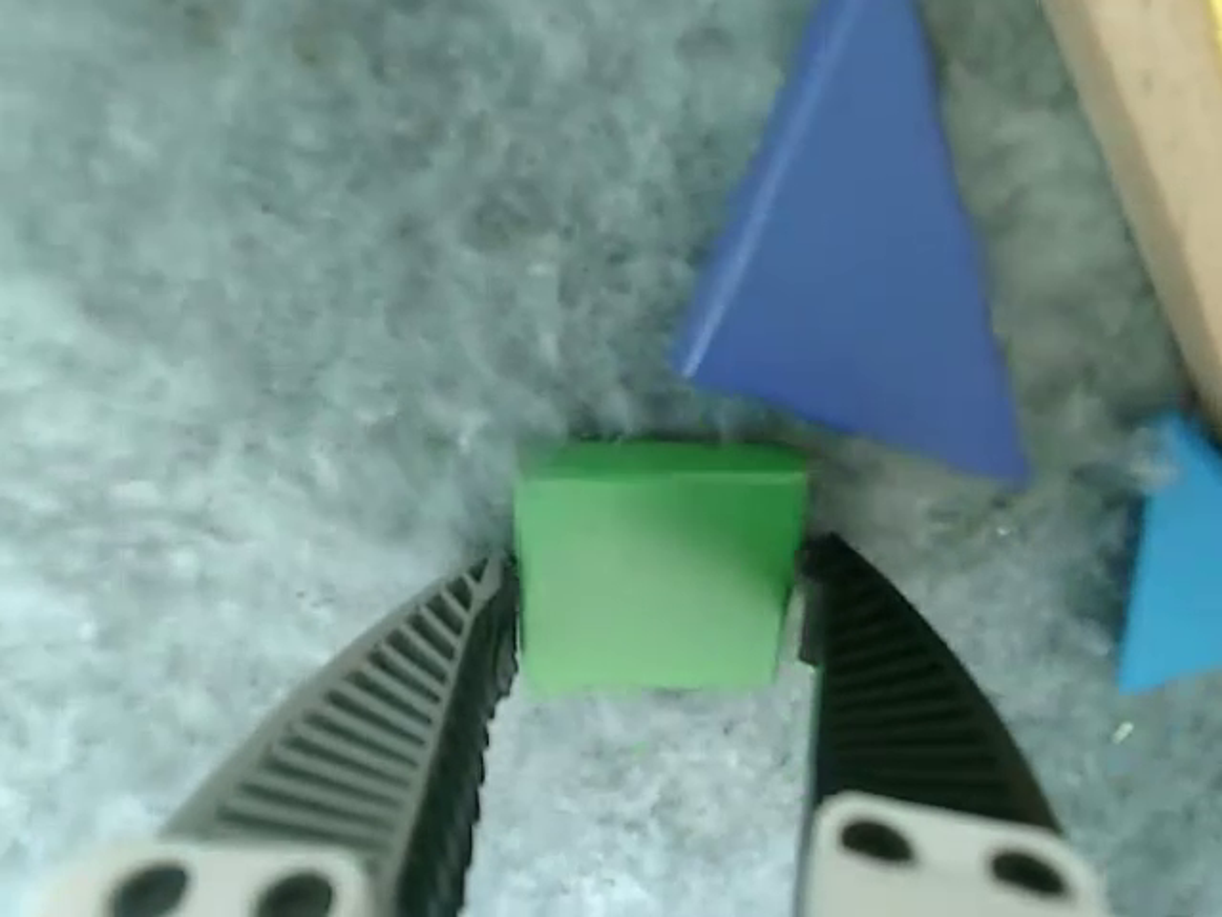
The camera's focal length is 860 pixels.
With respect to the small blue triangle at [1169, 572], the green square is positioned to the left in the frame.
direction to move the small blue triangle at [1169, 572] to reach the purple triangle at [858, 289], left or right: left
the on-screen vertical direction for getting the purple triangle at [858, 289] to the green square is down
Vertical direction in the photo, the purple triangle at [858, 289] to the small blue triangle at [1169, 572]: down.
